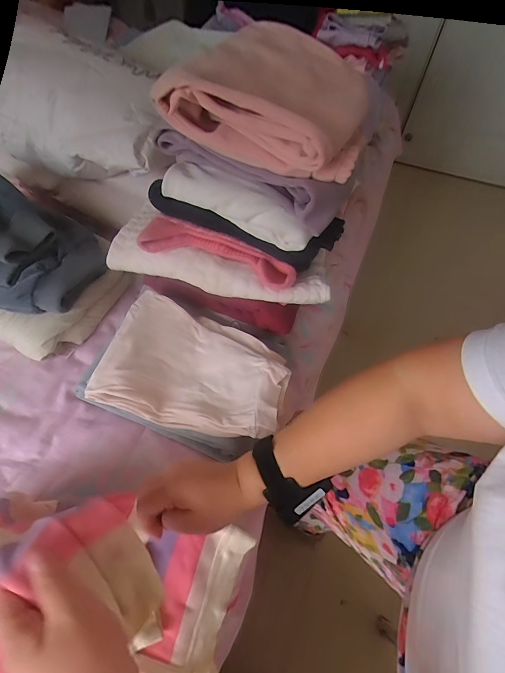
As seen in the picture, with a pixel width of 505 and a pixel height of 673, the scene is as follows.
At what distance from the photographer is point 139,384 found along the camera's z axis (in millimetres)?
452

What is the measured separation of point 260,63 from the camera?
36.6 centimetres

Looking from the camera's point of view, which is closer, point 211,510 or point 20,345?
point 211,510

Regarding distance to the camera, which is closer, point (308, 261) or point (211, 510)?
point (211, 510)

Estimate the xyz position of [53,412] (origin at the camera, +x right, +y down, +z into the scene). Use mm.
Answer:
(-280, 107, 501)

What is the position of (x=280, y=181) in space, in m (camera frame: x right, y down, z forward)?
(0.031, -0.171, 0.392)

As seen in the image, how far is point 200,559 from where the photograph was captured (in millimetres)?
411

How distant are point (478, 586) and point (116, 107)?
27.45 inches

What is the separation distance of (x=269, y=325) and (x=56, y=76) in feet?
1.606

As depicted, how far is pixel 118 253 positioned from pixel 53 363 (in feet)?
0.663

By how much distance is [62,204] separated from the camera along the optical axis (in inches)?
25.87

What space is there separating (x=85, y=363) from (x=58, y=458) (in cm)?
14.1

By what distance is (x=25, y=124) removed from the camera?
56.0 centimetres

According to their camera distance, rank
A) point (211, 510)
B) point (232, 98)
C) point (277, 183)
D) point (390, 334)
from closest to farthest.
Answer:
point (232, 98), point (211, 510), point (277, 183), point (390, 334)

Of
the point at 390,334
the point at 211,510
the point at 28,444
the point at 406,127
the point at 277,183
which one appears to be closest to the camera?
the point at 211,510

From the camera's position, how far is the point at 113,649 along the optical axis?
22.8 cm

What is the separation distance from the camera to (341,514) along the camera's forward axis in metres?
0.467

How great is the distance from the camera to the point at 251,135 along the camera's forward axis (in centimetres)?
35.7

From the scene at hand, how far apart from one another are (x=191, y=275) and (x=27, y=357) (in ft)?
0.953

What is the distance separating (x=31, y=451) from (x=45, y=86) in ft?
1.732

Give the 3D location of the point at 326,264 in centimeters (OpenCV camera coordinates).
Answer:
(14.9, -14.4, 71.3)

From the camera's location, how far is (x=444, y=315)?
182.6 cm
